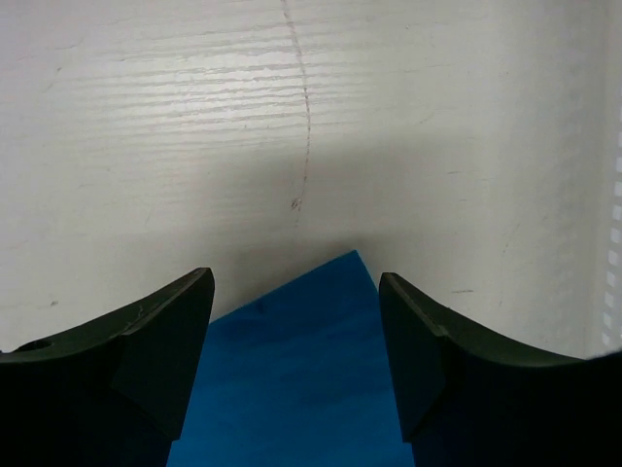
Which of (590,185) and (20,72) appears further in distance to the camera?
(590,185)

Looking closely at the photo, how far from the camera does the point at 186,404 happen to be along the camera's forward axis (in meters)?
0.12

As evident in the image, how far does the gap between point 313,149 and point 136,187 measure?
0.08 m

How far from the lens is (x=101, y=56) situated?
155 mm

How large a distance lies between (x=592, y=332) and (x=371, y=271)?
13.0 cm

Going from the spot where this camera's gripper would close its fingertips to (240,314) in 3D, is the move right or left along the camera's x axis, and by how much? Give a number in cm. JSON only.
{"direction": "left", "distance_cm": 2.8}

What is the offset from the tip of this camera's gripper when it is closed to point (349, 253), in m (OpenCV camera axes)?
(0.024, -0.010, 0.033)

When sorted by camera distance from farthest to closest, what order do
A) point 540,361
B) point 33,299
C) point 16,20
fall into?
point 33,299, point 16,20, point 540,361

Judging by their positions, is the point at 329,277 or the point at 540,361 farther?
the point at 329,277

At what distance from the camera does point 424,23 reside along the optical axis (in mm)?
162

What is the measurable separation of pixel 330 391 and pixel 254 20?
17.8 centimetres

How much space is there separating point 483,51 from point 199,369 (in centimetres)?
20.0

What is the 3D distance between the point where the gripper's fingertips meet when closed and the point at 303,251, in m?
0.03

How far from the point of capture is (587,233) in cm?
19.1

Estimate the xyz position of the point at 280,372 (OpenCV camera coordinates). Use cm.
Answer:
(-1.6, 6.8, 19.4)

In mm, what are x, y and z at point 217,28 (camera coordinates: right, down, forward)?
(-39, -87, 156)

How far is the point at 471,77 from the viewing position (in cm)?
16.9

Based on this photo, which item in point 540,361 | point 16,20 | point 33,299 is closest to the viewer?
point 540,361

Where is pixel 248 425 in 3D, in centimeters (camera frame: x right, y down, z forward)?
(-3.3, 9.8, 19.9)

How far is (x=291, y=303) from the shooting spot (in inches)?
7.32

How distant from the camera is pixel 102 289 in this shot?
17.8 centimetres

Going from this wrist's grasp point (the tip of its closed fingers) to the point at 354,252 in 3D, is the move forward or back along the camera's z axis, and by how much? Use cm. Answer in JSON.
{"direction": "forward", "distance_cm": 3.3}

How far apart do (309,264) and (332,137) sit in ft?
0.20

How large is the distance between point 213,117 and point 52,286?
0.11 meters

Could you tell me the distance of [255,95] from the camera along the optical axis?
163mm

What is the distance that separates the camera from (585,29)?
0.550 feet
